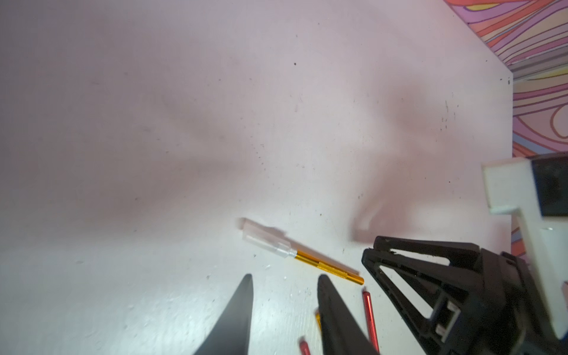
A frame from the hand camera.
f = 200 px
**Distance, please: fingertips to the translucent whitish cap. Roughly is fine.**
7cm

